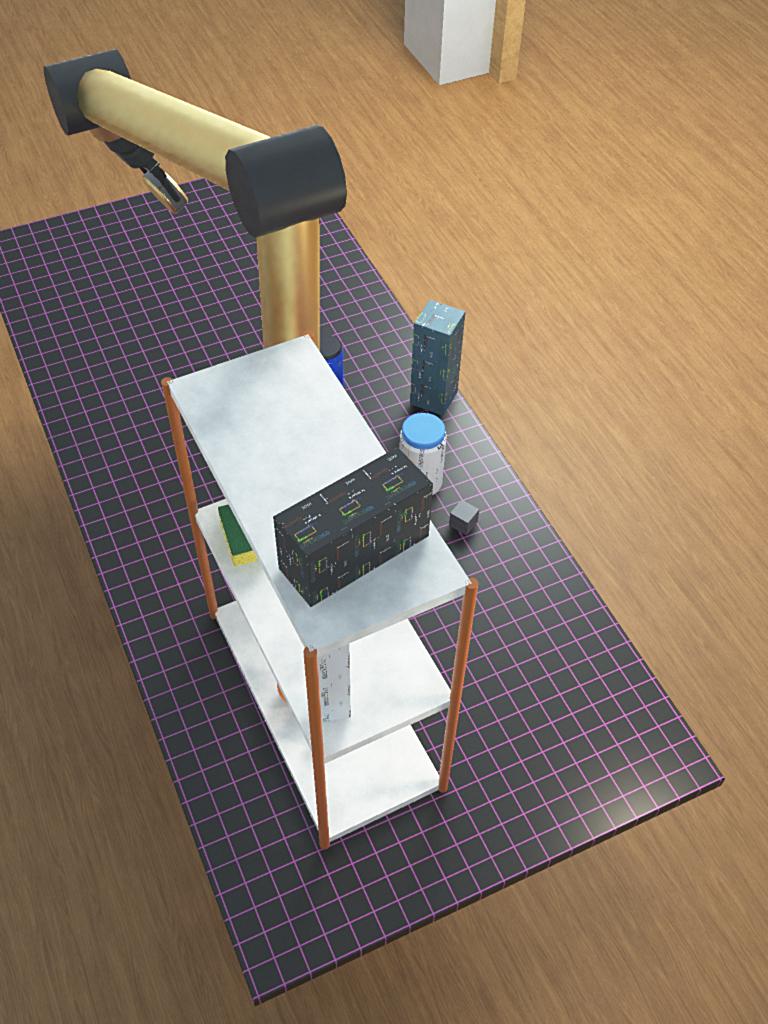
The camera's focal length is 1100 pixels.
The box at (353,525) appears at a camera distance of 1.1 m.
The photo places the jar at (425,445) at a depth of 1.9 m.
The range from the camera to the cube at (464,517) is 1.9 m.
